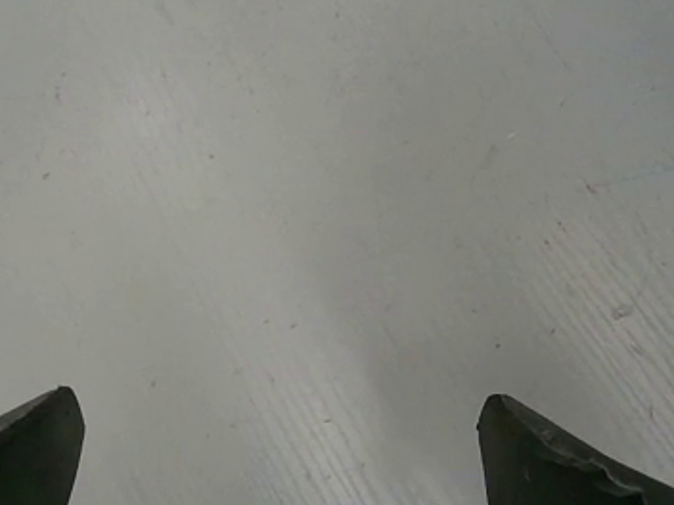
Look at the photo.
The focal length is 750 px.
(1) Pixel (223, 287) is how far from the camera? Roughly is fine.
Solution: around 0.27 m
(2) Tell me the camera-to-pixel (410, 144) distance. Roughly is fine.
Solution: around 0.26 m
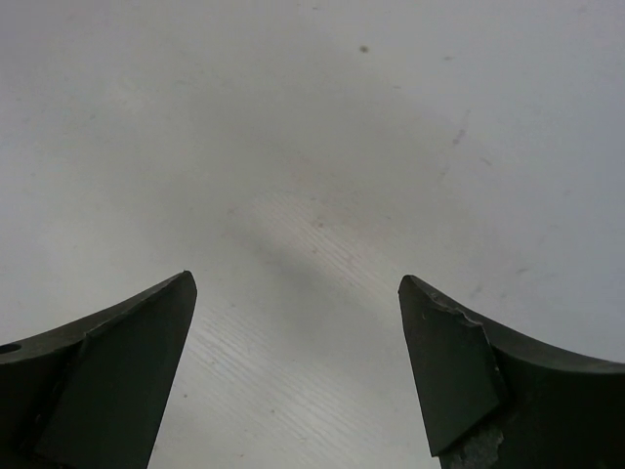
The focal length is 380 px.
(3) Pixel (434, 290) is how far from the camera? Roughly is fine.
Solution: around 0.12 m
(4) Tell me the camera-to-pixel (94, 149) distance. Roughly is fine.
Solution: around 0.32 m
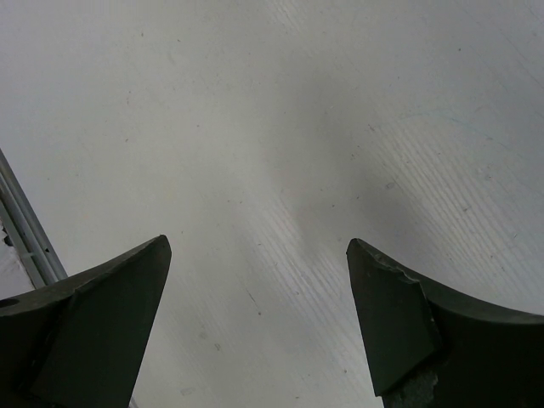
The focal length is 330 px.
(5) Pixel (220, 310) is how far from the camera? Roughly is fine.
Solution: around 0.26 m
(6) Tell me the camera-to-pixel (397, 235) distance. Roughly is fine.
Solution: around 0.22 m
